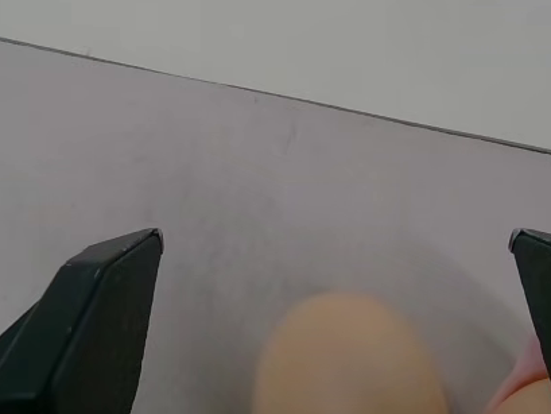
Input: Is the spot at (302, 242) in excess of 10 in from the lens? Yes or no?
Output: No
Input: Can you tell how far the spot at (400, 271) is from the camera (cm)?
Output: The spot at (400, 271) has a depth from the camera of 13.7 cm.
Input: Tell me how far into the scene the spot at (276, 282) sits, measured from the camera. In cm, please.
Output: The distance from the camera to the spot at (276, 282) is 13.3 cm.
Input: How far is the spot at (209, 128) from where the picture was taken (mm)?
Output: Looking through the camera, the spot at (209, 128) is about 154 mm away.
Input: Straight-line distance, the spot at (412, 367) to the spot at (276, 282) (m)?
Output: A straight line from the spot at (412, 367) to the spot at (276, 282) would be 0.044 m long.
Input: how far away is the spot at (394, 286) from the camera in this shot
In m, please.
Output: The estimated depth of the spot at (394, 286) from the camera is 0.134 m.
